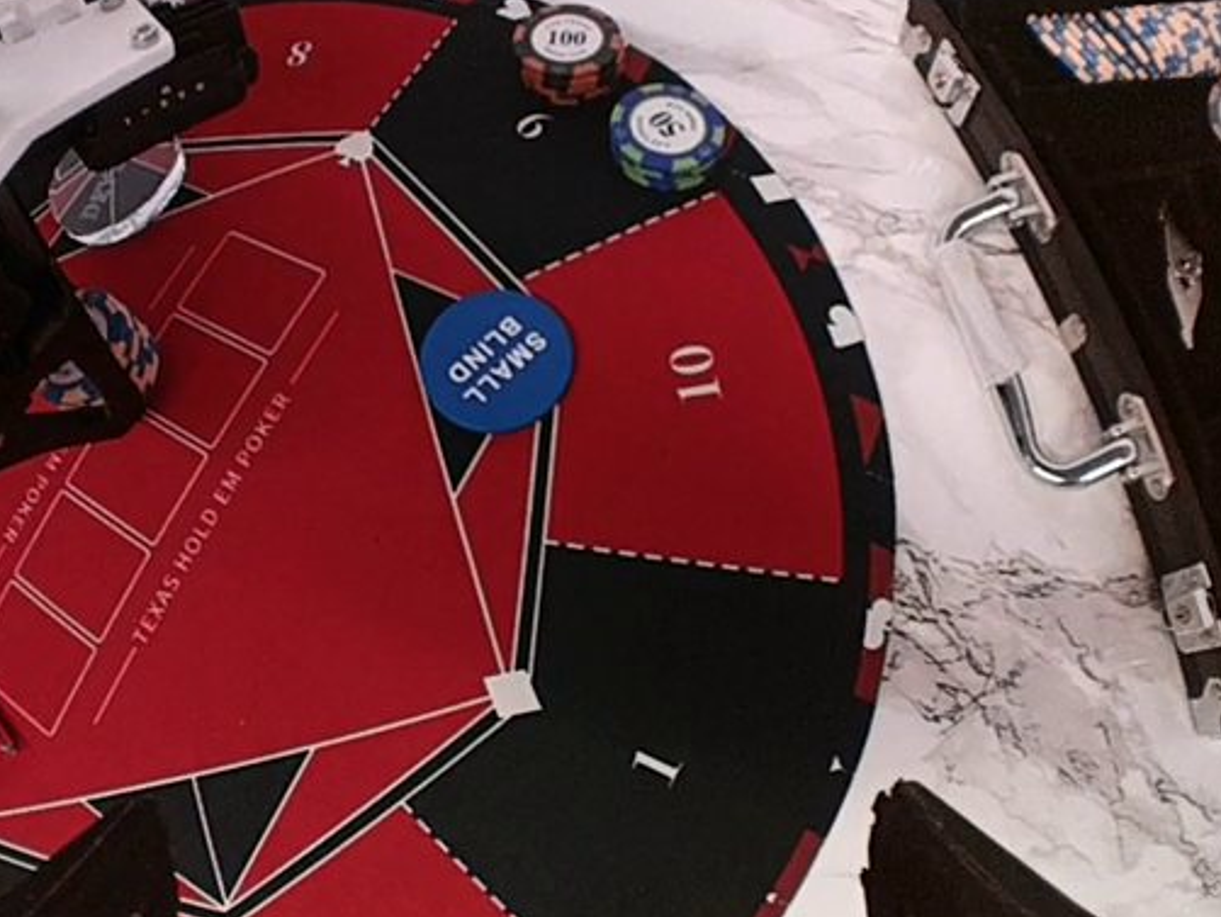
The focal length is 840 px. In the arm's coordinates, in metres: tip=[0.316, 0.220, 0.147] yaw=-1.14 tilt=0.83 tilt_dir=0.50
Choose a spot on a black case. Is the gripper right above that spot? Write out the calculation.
Black case: at (1088, 159)
Spot straight below the gripper: (560, 790)
Error right in the picture ≈ 0.208 m
Error up in the picture ≈ 0.199 m
Picture right, in the arm's axes = (cos(yaw), sin(yaw)) = (cos(-1.14), sin(-1.14)) = (0.418, -0.909)
Picture up, in the arm's axes = (-sin(yaw), cos(yaw)) = (0.909, 0.418)
Move = error right × picture right + error up × picture up = 0.208 × (0.418, -0.909) + 0.199 × (0.909, 0.418) = (0.268, -0.106) m
Target = tip + move = (0.316, 0.220) + (0.268, -0.106) = (0.584, 0.114) m
Distance to move = √(0.268² + (-0.106)²) = 0.288 m
Lined up (within 0.02 m)? 0.288 ≥ 0.02, so no
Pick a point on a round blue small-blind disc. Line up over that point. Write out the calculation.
Round blue small-blind disc: at (499, 349)
Spot straight below the gripper: (560, 790)
Error right in the picture ≈ -0.016 m
Error up in the picture ≈ 0.134 m
Picture right, in the arm's axes = (cos(yaw), sin(yaw)) = (cos(-1.14), sin(-1.14)) = (0.418, -0.909)
Picture up, in the arm's axes = (-sin(yaw), cos(yaw)) = (0.909, 0.418)
Move = error right × picture right + error up × picture up = -0.016 × (0.418, -0.909) + 0.134 × (0.909, 0.418) = (0.115, 0.071) m
Target = tip + move = (0.316, 0.220) + (0.115, 0.071) = (0.431, 0.291) m
Distance to move = √(0.115² + 0.071²) = 0.135 m
Already lined up (within 0.02 m)? 0.135 ≥ 0.02, so no
